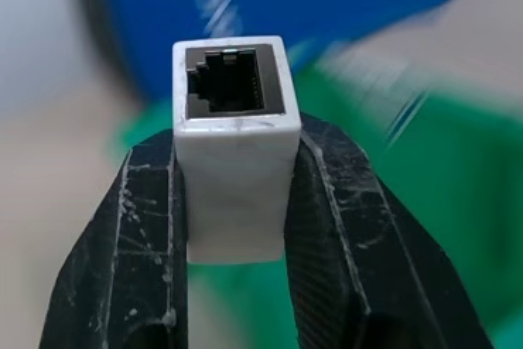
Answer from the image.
Operator: What width must the gripper clear to close on the coupler at 236,137?
Robot: Side to side, the width of the coupler at 236,137 is about 1.7 centimeters.
Operator: Measure the coupler at 236,137 for me, longest side.
Robot: The estimated length of the coupler at 236,137 is 3.9 centimeters.
Operator: Find the depth of the coupler at 236,137.
Robot: Measured from the camera, the coupler at 236,137 is 7.9 centimeters away.
